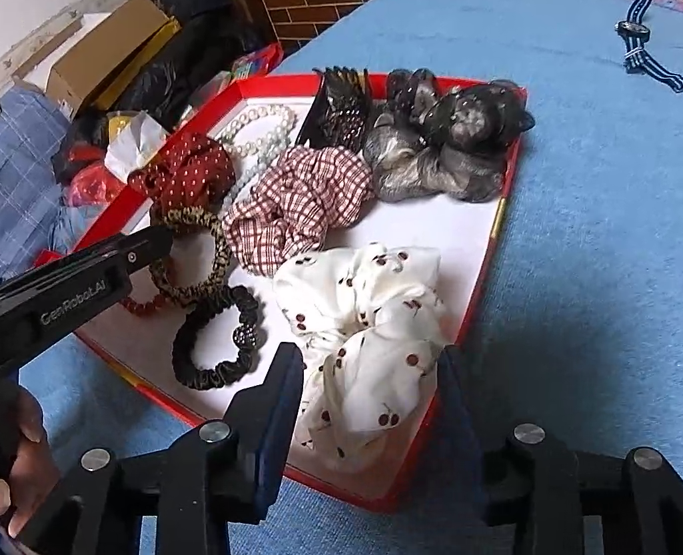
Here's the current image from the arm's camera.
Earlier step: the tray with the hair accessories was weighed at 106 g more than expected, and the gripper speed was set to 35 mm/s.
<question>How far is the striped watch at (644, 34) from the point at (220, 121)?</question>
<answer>Roughly 17.9 in</answer>
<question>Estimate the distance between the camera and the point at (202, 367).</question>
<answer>Roughly 7.9 in</answer>
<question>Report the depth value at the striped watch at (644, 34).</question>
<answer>Roughly 11.4 in</answer>
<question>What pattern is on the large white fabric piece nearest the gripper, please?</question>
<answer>Small dark red cherries</answer>
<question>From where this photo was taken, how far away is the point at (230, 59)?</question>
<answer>Roughly 40.7 in</answer>
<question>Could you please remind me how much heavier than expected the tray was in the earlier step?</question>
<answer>The tray was 106 g heavier than expected.</answer>
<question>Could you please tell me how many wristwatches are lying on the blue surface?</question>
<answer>Just one</answer>
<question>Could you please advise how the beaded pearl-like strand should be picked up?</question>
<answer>Lift gently, without pulling or snagging</answer>
